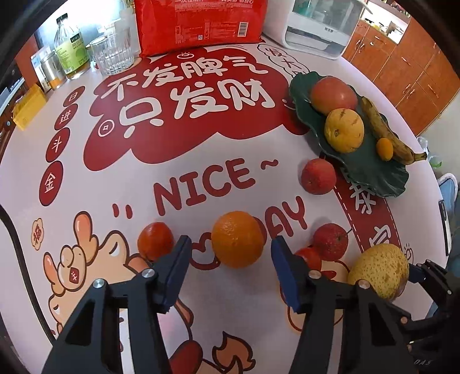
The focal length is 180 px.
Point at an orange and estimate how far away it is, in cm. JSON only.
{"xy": [238, 238], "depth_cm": 10.8}
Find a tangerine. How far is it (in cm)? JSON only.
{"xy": [155, 241], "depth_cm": 11.3}
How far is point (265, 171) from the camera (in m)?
0.167
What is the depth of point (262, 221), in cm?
14.8
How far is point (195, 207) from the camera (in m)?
0.147
